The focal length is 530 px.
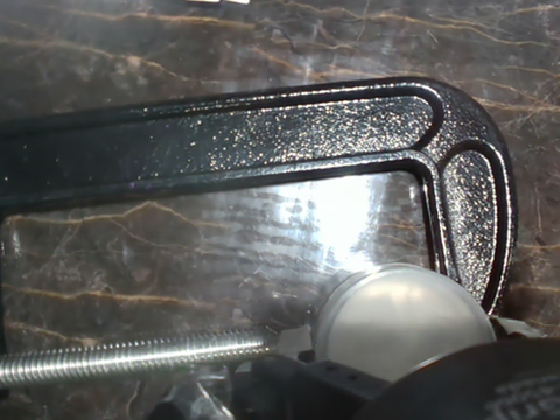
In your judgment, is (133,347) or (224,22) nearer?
(133,347)

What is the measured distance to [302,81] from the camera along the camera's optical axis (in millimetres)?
276

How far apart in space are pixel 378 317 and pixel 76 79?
0.199m

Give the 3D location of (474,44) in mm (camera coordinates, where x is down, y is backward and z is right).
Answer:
(-86, -273, 101)

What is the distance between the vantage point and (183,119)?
0.268 meters

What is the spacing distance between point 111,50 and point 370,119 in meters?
0.139

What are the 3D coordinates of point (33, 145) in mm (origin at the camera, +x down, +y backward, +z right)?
(-32, -267, -121)

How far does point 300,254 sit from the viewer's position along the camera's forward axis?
0.270 metres

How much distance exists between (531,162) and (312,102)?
0.117 meters

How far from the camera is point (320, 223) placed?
27.0 cm

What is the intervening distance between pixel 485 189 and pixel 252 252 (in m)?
0.120

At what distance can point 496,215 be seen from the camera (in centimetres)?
25.0

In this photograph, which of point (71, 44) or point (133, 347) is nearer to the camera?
point (133, 347)

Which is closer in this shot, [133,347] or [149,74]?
[133,347]

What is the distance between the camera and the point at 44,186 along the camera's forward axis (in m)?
0.266

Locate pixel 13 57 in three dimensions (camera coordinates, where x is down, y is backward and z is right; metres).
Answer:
(-0.079, -0.284, -0.139)

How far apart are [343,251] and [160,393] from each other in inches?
4.58

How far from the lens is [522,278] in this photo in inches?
10.35

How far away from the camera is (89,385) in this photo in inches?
10.65

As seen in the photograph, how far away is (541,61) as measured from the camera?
0.271m

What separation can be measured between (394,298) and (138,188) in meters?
0.141
